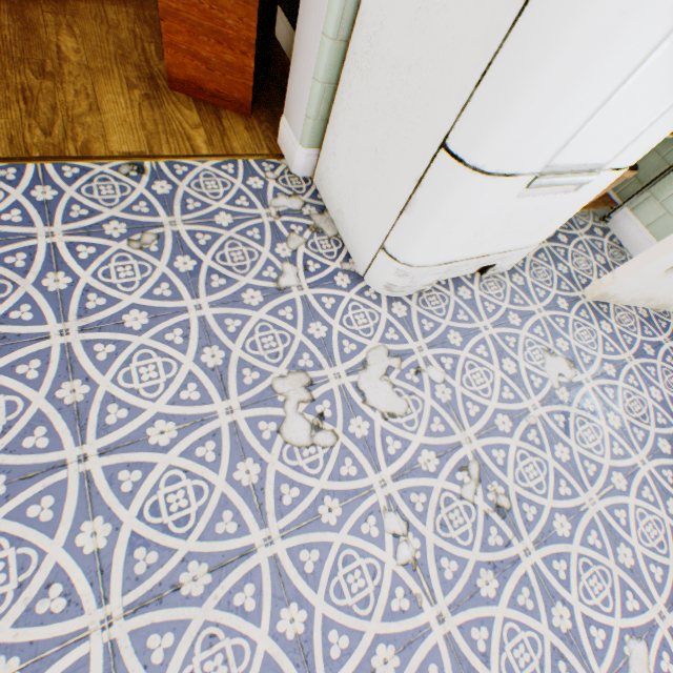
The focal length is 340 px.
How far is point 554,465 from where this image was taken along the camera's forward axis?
1.51 m

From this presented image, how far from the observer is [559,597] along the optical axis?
49.3 inches

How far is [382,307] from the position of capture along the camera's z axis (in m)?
1.62

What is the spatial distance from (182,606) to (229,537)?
19 centimetres

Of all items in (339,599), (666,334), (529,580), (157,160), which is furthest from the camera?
(666,334)

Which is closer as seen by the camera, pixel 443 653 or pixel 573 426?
pixel 443 653

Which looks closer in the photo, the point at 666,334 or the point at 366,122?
the point at 366,122

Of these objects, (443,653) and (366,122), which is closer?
(443,653)

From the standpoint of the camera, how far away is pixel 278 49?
94.0 inches

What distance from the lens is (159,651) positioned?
0.89 m

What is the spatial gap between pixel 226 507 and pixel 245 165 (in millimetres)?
1620

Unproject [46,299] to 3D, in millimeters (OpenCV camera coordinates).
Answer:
(-1034, -133, 1201)

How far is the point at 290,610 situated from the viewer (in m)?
1.01

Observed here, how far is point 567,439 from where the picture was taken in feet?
5.22

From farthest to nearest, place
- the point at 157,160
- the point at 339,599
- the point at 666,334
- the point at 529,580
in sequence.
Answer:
1. the point at 666,334
2. the point at 157,160
3. the point at 529,580
4. the point at 339,599

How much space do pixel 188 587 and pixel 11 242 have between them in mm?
1359

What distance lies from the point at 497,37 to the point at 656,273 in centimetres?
169

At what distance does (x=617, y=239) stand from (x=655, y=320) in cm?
72

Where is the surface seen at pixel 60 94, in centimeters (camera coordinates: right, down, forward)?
(-134, -118, 164)

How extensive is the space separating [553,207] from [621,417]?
45.8 inches

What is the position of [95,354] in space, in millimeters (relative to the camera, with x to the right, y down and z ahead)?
(-836, 64, 1165)

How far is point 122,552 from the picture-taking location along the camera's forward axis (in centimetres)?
96

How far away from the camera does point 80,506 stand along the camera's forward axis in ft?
3.20
